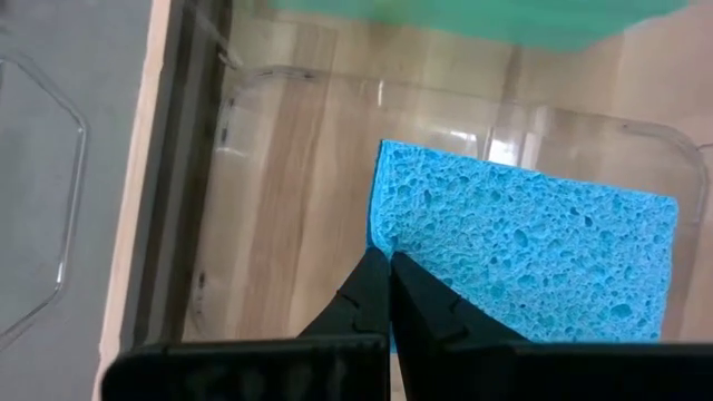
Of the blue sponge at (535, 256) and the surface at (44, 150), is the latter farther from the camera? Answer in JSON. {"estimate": true}
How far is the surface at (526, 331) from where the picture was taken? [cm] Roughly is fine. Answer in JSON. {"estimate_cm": 12}
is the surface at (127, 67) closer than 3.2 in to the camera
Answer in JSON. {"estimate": false}
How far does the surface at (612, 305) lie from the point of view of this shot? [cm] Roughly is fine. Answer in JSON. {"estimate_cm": 12}
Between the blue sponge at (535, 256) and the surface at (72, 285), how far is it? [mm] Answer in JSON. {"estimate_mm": 235}
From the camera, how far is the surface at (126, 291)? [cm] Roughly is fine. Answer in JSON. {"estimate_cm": 18}
